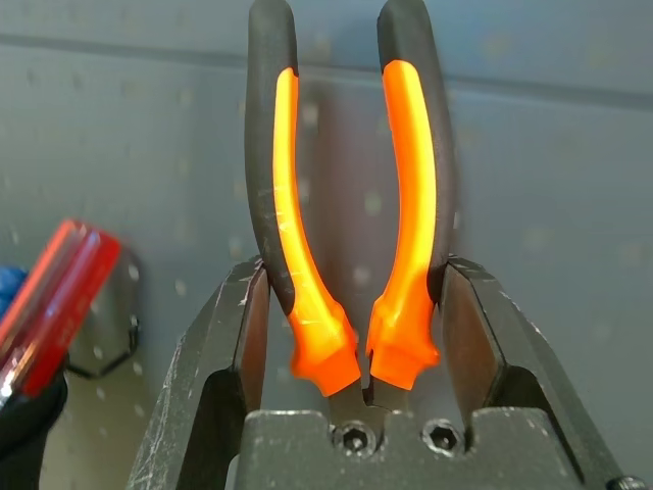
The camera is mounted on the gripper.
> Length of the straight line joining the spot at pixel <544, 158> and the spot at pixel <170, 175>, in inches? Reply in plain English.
Measured in 3D, the distance from the spot at pixel <544, 158> to the spot at pixel <170, 175> is 5.3 inches.
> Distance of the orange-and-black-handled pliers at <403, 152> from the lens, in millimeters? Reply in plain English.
The orange-and-black-handled pliers at <403, 152> lies at roughly 125 millimeters from the camera.
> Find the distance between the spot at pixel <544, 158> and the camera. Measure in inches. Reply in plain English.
The camera is separated from the spot at pixel <544, 158> by 4.6 inches.
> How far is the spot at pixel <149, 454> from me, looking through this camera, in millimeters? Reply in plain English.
The distance from the camera to the spot at pixel <149, 454> is 71 millimeters.
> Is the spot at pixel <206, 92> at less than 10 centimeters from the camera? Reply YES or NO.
NO.
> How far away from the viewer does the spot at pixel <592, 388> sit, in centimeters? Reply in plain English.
The spot at pixel <592, 388> appears at a camera distance of 12.7 centimeters.
